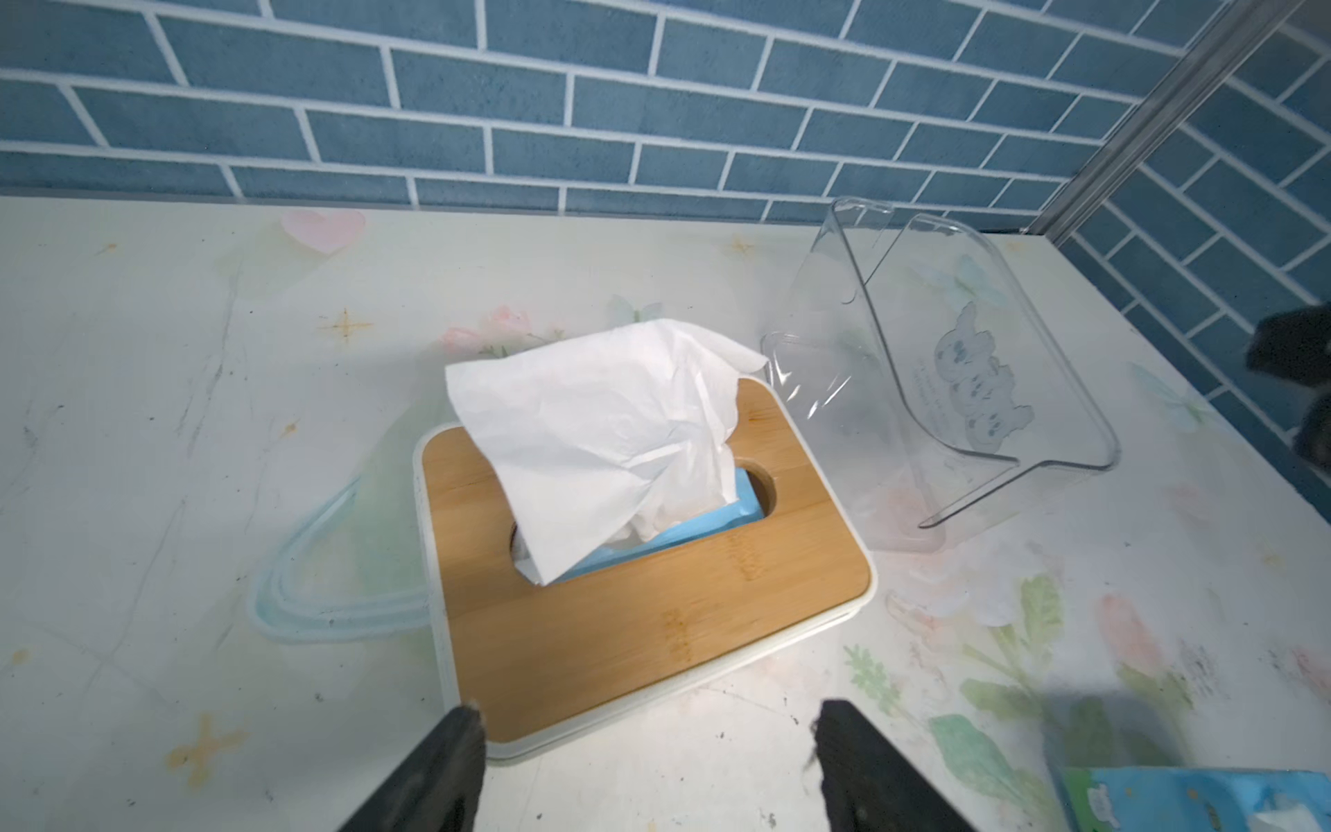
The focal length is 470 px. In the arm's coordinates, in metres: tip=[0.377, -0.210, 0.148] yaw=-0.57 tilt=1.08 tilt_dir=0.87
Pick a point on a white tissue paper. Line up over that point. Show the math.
White tissue paper: at (598, 420)
Going straight down, the gripper lands at: (577, 751)
Gap right in the picture ≈ -0.015 m (measured in the arm's xy plane; from this camera angle, the point appears right of the landing spot)
Gap up in the picture ≈ 0.065 m
Picture right, in the arm's axes = (cos(yaw), sin(yaw)) = (cos(-0.57), sin(-0.57)) = (0.842, -0.540)
Picture up, in the arm's axes = (-sin(yaw), cos(yaw)) = (0.540, 0.842)
Move = gap right × picture right + gap up × picture up = -0.015 × (0.842, -0.540) + 0.065 × (0.540, 0.842) = (0.022, 0.063) m
New position = tip + move = (0.377, -0.210) + (0.022, 0.063) = (0.399, -0.147) m
Distance to move = √(0.022² + 0.063²) = 0.067 m
Already lined up (within 0.02 m)? 0.067 ≥ 0.02, so no
